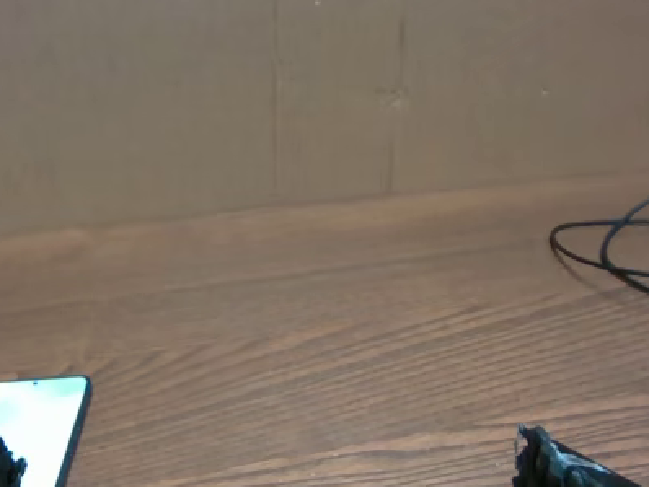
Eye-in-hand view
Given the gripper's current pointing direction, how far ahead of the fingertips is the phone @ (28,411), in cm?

19

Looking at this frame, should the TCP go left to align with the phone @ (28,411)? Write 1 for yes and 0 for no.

1

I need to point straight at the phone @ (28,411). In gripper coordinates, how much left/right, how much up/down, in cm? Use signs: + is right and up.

-15, -16

